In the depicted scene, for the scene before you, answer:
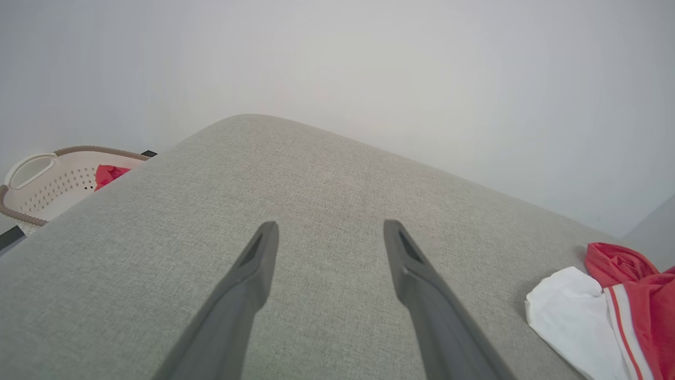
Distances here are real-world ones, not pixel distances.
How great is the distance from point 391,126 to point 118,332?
23.52 inches

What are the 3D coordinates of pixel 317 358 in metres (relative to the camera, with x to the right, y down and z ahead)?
(-0.013, 0.113, 0.170)

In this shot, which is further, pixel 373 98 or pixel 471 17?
pixel 373 98

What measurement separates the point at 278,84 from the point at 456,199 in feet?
1.587

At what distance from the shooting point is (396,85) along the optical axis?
58.4 cm

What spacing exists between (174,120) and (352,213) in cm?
69.6

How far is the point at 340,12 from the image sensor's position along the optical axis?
534 millimetres

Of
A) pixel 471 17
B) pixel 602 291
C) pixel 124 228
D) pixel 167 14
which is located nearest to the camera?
pixel 124 228

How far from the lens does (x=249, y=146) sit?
366 mm

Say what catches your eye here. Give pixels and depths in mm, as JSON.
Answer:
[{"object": "cream perforated laundry basket", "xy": [55, 190], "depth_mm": 557}]

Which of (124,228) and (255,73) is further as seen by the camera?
(255,73)

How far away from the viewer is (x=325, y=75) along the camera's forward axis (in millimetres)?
605

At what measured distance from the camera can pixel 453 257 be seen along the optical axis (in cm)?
26.8

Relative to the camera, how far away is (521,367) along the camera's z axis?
0.194 meters

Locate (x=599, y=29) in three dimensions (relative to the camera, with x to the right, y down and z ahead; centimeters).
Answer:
(47.2, -29.1, 46.5)

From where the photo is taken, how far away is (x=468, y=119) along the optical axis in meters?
0.592

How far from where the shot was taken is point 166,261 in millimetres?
201

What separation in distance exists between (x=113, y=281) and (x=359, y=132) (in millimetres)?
560
